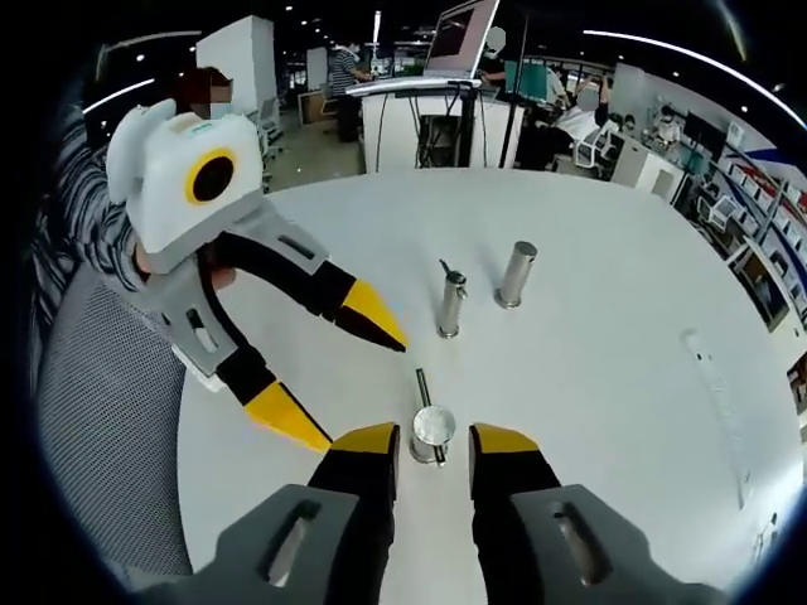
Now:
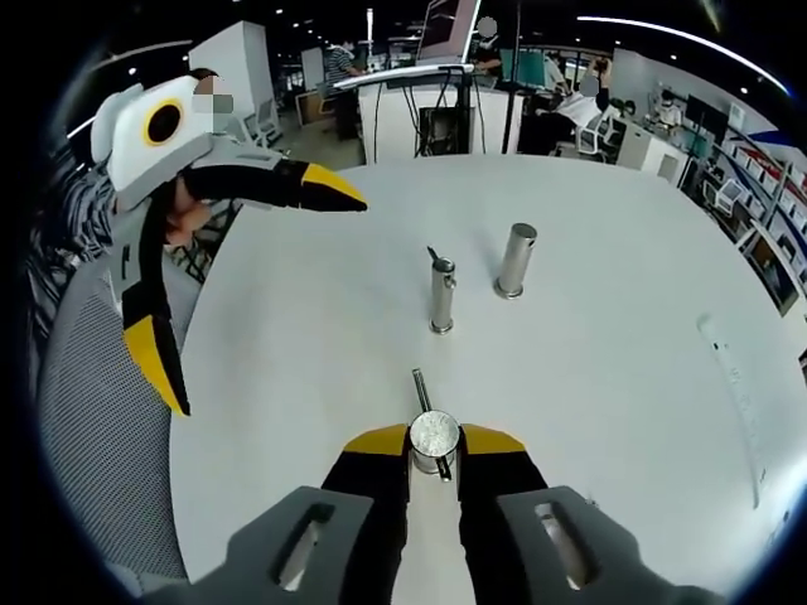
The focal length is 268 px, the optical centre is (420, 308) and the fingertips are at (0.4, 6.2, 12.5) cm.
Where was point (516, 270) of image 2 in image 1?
[516, 283]
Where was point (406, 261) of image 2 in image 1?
[413, 269]
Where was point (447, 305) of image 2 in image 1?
[454, 313]
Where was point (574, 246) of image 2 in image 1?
[570, 261]
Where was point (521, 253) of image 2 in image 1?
[522, 269]
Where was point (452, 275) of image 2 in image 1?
[463, 286]
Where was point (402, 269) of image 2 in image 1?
[411, 277]
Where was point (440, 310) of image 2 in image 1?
[448, 317]
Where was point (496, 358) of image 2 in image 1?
[496, 362]
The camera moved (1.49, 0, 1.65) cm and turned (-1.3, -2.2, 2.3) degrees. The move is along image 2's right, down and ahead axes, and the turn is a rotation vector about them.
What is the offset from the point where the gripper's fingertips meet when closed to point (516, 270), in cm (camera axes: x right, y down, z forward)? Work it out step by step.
In image 1: (516, 283)
Lens distortion: small
Corrected for the turn = (516, 283) rotated by (1.3, 2.2, -2.3) degrees = (527, 272)
Shift in x = 527 - 516 = 11 px
Pixels from centre = 527 - 420 = 107 px
Depth = (focal length × move right - pixels from centre × move ahead) / shift = (268 × 1.49 - 107 × 1.65) / 11 = (399.32 - 176.55) / 11 = 222.77 / 11 = 20.3 cm
Right of the camera ≈ 7.7 cm
Down from the camera ≈ -3.0 cm
Offset = (right, down, depth) - fingertips = (7.7, -3.0, 20.3) - (0.4, 6.2, 12.5) = (7.3, -9.2, 7.8) cm
Between the fingers? no
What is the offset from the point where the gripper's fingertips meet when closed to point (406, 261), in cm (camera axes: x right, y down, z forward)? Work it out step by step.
In image 1: (413, 269)
Lens distortion: small
Corrected for the turn = (413, 269) rotated by (1.3, 2.2, -2.3) degrees = (422, 263)
Shift in x = 422 - 406 = 16 px
Pixels from centre = 422 - 420 = 2 px
Depth = (focal length × move right - pixels from centre × move ahead) / shift = (268 × 1.49 - 2 × 1.65) / 16 = (399.32 - 3.3) / 16 = 396.02 / 16 = 24.8 cm
Right of the camera = (x - centre x) × depth / focal length = (406 - 420) × 24.8 / 268 = -1.3 cm
Down from the camera = (y - centre y) × depth / focal length = (261 - 308) × 24.8 / 268 = -4.3 cm
Offset = (right, down, depth) - fingertips = (-1.3, -4.3, 24.8) - (0.4, 6.2, 12.5) = (-1.7, -10.5, 12.3) cm
Between the fingers? no
